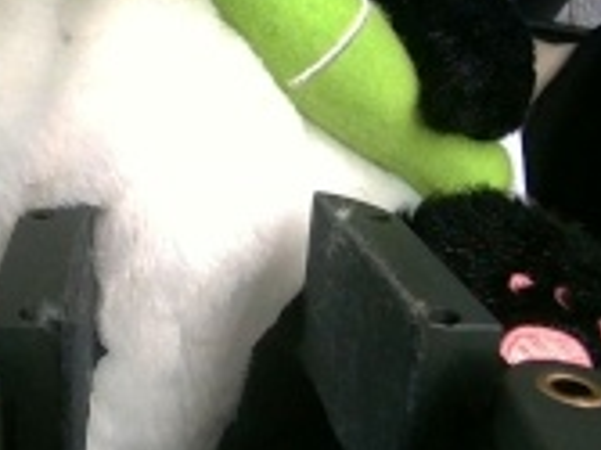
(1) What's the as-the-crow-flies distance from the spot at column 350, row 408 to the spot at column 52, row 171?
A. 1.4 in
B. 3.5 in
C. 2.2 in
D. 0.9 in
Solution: C. 2.2 in
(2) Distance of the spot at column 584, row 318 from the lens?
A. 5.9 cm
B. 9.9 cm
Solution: B. 9.9 cm
